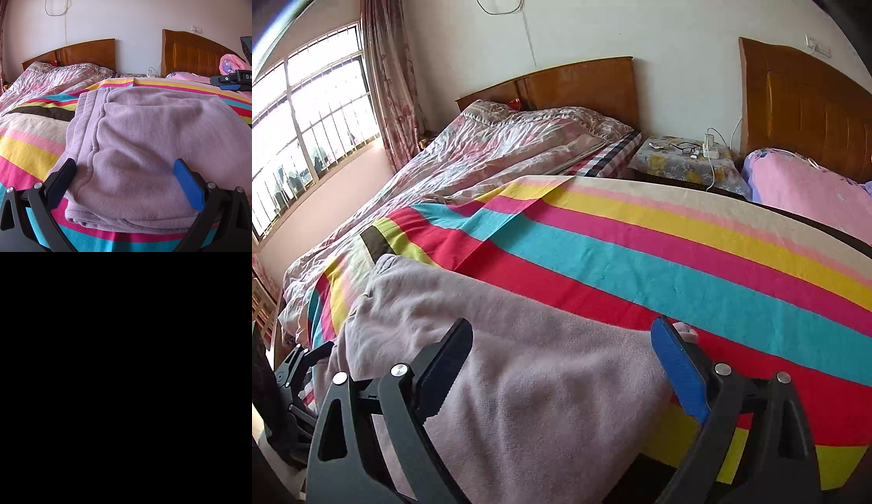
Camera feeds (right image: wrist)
[request] camera to the striped bedspread near [678, 263] distance pls
Measure in inches. Number only.
[reply] 9.3
[request] camera to the surface at [372, 155] distance pls
Measure in inches. Number only.
[reply] 58.3
[request] camera to the pants near [531, 387] distance pls
Measure in inches. Number only.
[reply] 5.0
[request] camera to the surface at [518, 92] distance pls
Measure in inches. Number only.
[reply] 55.6
[request] camera to the nightstand near [686, 163] distance pls
Measure in inches. Number only.
[reply] 35.9
[request] camera to the surface at [674, 64] distance pls
Measure in inches. Number only.
[reply] 34.6
[request] How far do you reckon the striped bedspread near [678, 263] is from the pants near [531, 387] in inches? Number only.
[reply] 7.5
